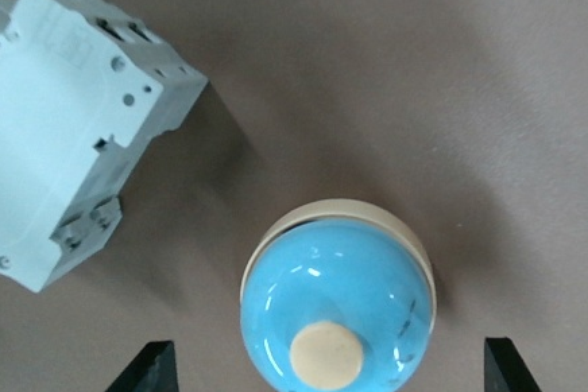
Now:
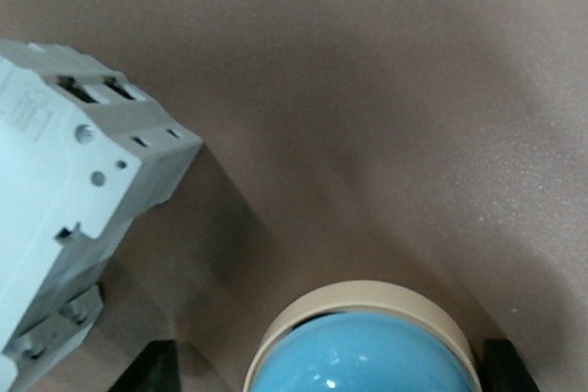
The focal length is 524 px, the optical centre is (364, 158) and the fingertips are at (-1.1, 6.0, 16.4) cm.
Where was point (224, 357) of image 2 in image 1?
[223, 261]
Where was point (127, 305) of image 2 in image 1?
[141, 216]
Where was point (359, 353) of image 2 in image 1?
[336, 251]
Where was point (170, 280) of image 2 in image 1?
[178, 196]
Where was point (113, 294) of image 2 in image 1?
[130, 207]
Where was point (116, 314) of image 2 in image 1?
[132, 224]
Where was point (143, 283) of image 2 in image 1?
[155, 198]
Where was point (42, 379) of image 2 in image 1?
[76, 271]
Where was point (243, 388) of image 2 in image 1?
[241, 282]
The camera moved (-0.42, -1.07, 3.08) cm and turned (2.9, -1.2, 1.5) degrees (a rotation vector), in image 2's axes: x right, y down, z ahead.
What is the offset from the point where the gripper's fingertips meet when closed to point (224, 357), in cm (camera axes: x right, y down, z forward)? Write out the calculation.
Same point in image 1: (223, 261)
Lens distortion: small
With the camera's turn undone = (223, 261) rotated by (-2.9, 1.2, -1.5) degrees = (236, 292)
Shift in y = 292 − 357 = -65 px
Pixels from centre = 292 − 158 = 134 px
Depth = (focal length × move down − pixels from centre × move ahead) ÷ shift = (524 × (-1.07) − 134 × 3.08) ÷ (-65) = (-560.68 − 412.72) ÷ (-65) = -973.4 ÷ (-65) = 15.0 cm
Right of the camera = (x − centre x) × depth ÷ focal length = (224 − 364) × 15.0 ÷ 524 = -4.0 cm
Down from the camera = (y − centre y) × depth ÷ focal length = (357 − 158) × 15.0 ÷ 524 = 5.7 cm
Offset = (right, down, depth) − fingertips = (-4.0, 5.7, 15.0) − (-1.1, 6.0, 16.4) = (-2.9, -0.3, -1.4) cm
Between the fingers? maybe
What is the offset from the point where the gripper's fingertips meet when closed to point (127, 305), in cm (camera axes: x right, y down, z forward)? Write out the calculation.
Same point in image 1: (141, 216)
Lens distortion: small
With the camera's turn undone = (141, 216) rotated by (-2.9, 1.2, -1.5) degrees = (154, 248)
Shift in y = 248 − 305 = -57 px
Pixels from centre = 248 − 158 = 90 px
Depth = (focal length × move down − pixels from centre × move ahead) ÷ shift = (524 × (-1.07) − 90 × 3.08) ÷ (-57) = (-560.68 − 277.2) ÷ (-57) = -837.88 ÷ (-57) = 14.7 cm
Right of the camera = (x − centre x) × depth ÷ focal length = (127 − 364) × 14.7 ÷ 524 = -6.6 cm
Down from the camera = (y − centre y) × depth ÷ focal length = (305 − 158) × 14.7 ÷ 524 = 4.1 cm
Offset = (right, down, depth) − fingertips = (-6.6, 4.1, 14.7) − (-1.1, 6.0, 16.4) = (-5.5, -1.9, -1.7) cm
Between the fingers? no
